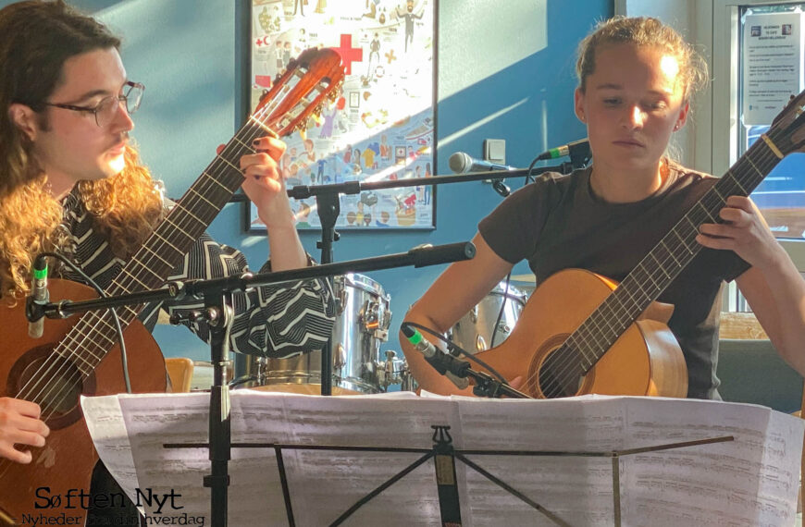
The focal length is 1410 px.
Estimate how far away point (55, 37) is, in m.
2.239
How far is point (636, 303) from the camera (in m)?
2.206
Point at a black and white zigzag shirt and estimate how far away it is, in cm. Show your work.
Position in the image: (212, 259)
Edges: (64, 226), (330, 331)
Apparent size = √((330 − 64)² + (331 − 226)²) = 286 px
Real size ≈ 48.2 cm
Distance = focal length × real size ÷ apparent size = 1410 × 48.2 ÷ 286 = 237.6 cm
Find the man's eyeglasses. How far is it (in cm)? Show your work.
Position in the image: (110, 104)
Edges: (45, 105), (142, 96)
Apparent size = √((142 − 45)² + (105 − 96)²) = 97 px
Real size ≈ 15.4 cm
Distance = focal length × real size ÷ apparent size = 1410 × 15.4 ÷ 97 = 223.9 cm
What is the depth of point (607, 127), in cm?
229.6
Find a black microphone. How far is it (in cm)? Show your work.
Position in the image: (37, 298)
Edges: (34, 337), (41, 255)
Apparent size = √((41 − 34)² + (337 − 255)²) = 82 px
Real size ≈ 11.0 cm
Distance = focal length × real size ÷ apparent size = 1410 × 11.0 ÷ 82 = 189.1 cm
